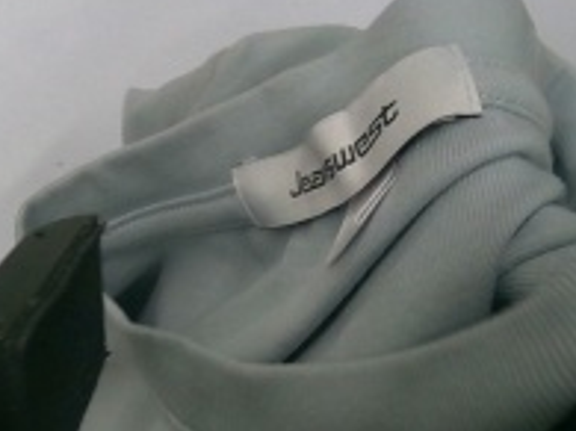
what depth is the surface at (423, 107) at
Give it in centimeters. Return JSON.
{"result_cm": 9.8}

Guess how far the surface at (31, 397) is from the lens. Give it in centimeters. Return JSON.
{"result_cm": 6.8}

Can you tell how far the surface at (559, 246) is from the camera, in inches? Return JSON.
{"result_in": 3.4}

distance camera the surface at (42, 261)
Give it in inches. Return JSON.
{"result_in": 3.2}

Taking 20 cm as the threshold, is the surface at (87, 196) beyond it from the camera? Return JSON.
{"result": false}

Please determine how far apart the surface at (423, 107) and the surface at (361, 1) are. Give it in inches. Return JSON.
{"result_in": 9.1}

